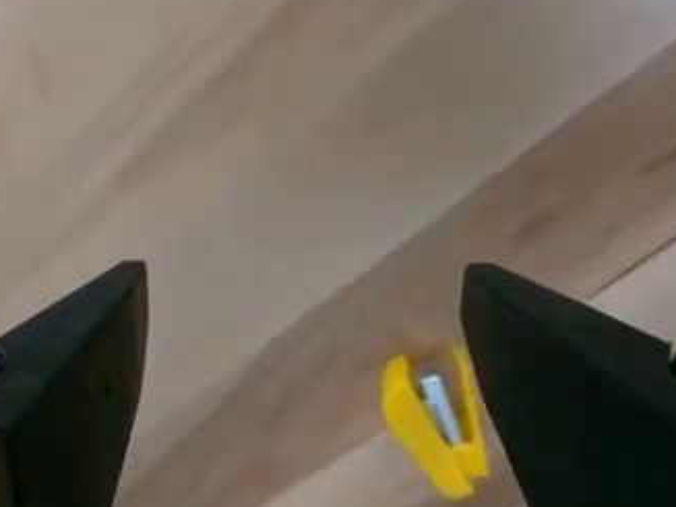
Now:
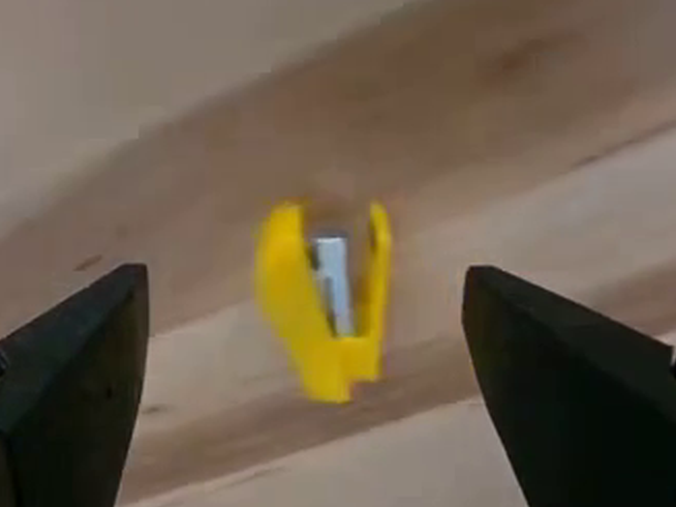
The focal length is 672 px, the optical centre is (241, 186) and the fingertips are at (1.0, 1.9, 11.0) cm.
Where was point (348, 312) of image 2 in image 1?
[455, 426]
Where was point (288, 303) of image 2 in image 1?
[411, 427]
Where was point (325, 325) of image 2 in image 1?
[441, 439]
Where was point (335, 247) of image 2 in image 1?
[435, 382]
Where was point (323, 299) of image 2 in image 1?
[434, 420]
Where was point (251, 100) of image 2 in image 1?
[357, 290]
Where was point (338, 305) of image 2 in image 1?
[446, 422]
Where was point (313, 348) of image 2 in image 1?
[436, 458]
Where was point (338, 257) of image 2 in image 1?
[438, 389]
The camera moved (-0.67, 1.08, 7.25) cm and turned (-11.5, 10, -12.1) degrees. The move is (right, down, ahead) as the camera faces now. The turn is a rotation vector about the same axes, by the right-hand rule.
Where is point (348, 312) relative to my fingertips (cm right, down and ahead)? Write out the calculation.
Match in image 1: (455, 426)
Lens distortion: small
With the camera's turn undone = (455, 426) rotated by (11.5, -10, 12.1) degrees = (288, 302)
Parallax in x = 288 - 348 = -60 px
Pixels from centre = 288 - 241 = 47 px
Depth = (focal length × move right - pixels from centre × move ahead) / parallax = (672 × (-0.67) - 47 × 7.25) / (-60) = (-450.24 - 340.75) / (-60) = -790.99 / (-60) = 13.2 cm
Right of the camera = (x - centre x) × depth / focal length = (348 - 241) × 13.2 / 672 = 2.1 cm
Down from the camera = (y - centre y) × depth / focal length = (312 - 186) × 13.2 / 672 = 2.5 cm
Offset = (right, down, depth) - fingertips = (2.1, 2.5, 13.2) - (1.0, 1.9, 11.0) = (1.1, 0.6, 2.2) cm
Between the fingers? no
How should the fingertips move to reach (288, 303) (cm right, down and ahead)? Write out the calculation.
Match in image 1: (411, 427)
Lens distortion: small
With the camera's turn undone = (411, 427) rotated by (11.5, -10, 12.1) degrees = (249, 296)
Parallax in x = 249 - 288 = -39 px
Pixels from centre = 249 - 241 = 8 px
Depth = (focal length × move right - pixels from centre × move ahead) / parallax = (672 × (-0.67) - 8 × 7.25) / (-39) = (-450.24 - 58) / (-39) = -508.24 / (-39) = 13.0 cm
Right of the camera = (x - centre x) × depth / focal length = (288 - 241) × 13.0 / 672 = 0.9 cm
Down from the camera = (y - centre y) × depth / focal length = (303 - 186) × 13.0 / 672 = 2.3 cm
Offset = (right, down, depth) - fingertips = (0.9, 2.3, 13.0) - (1.0, 1.9, 11.0) = (-0.1, 0.4, 2.0) cm
Between the fingers? no
